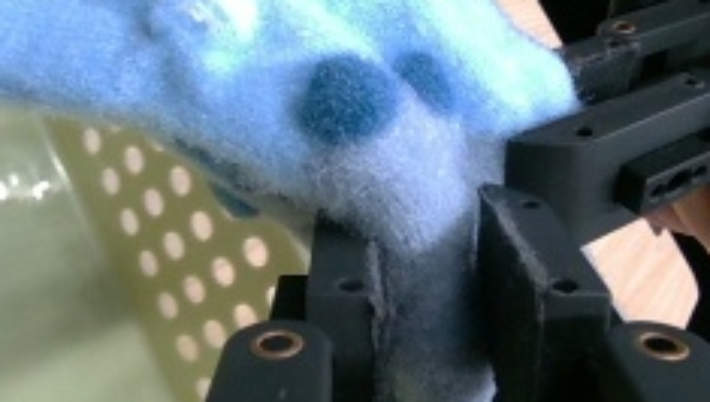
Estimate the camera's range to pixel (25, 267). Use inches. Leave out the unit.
8.3

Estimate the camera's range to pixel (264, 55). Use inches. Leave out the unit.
3.7

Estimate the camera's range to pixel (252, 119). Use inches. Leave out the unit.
3.6

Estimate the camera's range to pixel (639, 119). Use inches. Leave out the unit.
3.9

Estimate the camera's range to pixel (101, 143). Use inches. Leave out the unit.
8.6

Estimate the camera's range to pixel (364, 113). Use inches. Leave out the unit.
3.6

